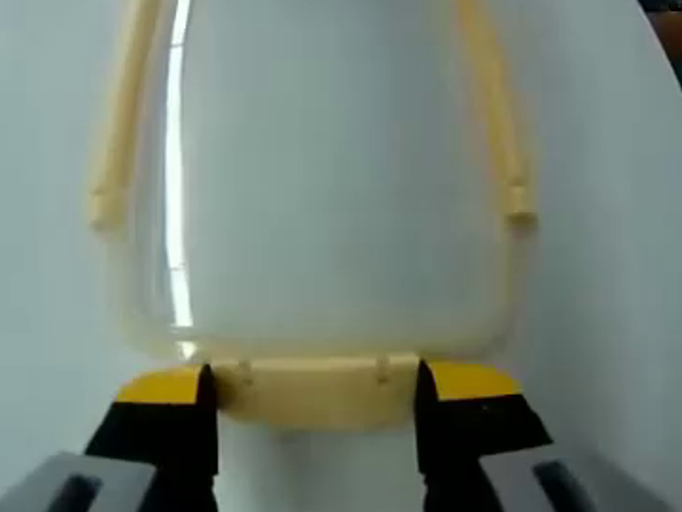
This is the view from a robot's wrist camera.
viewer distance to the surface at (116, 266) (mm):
128
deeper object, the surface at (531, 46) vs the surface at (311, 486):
surface at (531, 46)
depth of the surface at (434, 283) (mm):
134
